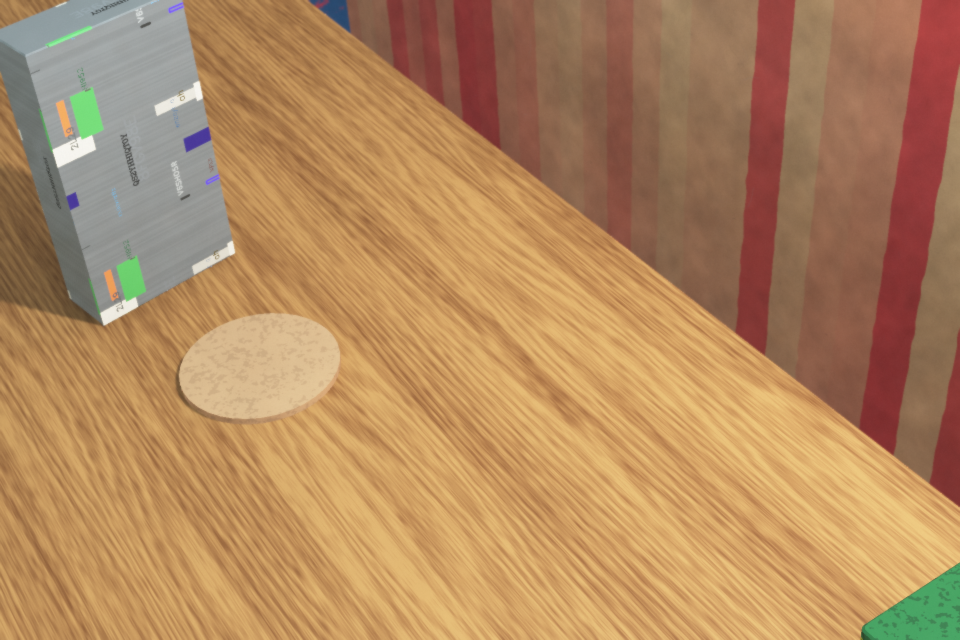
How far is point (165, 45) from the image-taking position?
30.39 inches

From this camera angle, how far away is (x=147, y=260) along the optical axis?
0.827m

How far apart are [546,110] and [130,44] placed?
66.6 cm

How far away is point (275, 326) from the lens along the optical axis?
0.810 m

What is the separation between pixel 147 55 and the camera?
76.7 cm

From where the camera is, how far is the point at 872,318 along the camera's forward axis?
1068 mm

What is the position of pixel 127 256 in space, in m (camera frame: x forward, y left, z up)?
(0.816, 0.201, 0.036)

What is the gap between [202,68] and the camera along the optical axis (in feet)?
3.474

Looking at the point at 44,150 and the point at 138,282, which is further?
the point at 138,282

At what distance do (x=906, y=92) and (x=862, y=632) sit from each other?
47.6cm

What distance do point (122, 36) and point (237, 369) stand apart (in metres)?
0.187

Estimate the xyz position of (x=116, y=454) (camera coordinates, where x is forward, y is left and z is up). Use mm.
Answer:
(742, 189, -70)

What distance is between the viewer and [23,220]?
91.6 cm

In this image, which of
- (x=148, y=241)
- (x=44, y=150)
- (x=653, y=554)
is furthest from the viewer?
(x=148, y=241)

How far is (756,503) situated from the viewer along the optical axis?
68.8 cm

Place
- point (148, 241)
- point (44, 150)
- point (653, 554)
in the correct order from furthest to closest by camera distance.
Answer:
point (148, 241), point (44, 150), point (653, 554)

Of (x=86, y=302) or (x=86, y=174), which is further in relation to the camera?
(x=86, y=302)

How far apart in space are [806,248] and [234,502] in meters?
0.563

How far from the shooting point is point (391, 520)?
2.277 ft

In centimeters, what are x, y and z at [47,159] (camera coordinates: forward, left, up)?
(76.3, 23.1, 8.6)

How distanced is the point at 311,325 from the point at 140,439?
4.64 inches

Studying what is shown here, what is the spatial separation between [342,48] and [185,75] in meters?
0.294

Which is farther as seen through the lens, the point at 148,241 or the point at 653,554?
the point at 148,241
